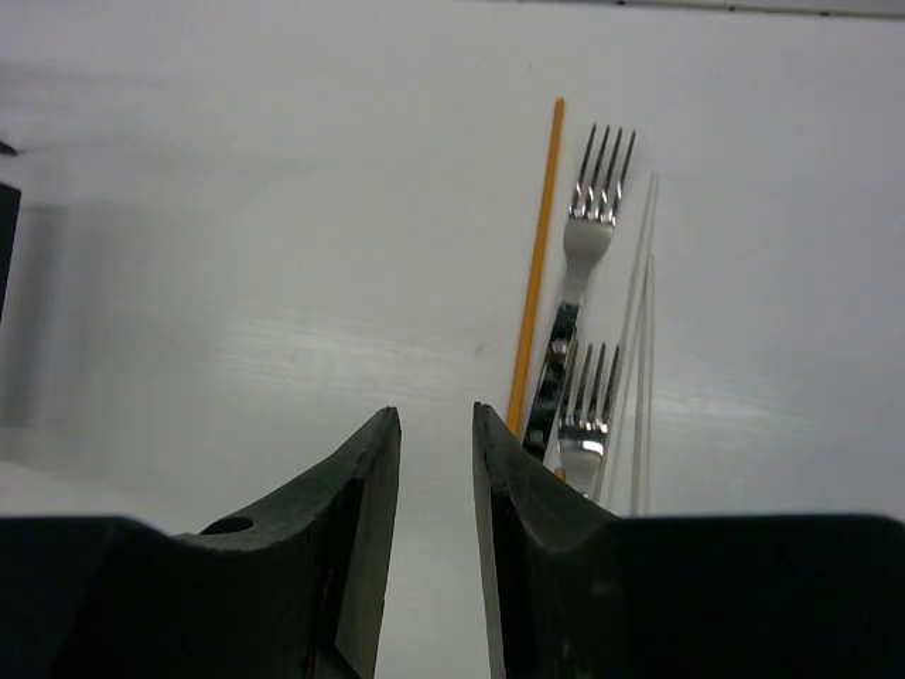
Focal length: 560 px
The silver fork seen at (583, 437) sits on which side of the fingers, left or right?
right
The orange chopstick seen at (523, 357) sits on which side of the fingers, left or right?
right
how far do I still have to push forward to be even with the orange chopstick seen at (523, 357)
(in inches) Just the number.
4
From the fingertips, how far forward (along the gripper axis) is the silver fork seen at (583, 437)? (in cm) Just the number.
6
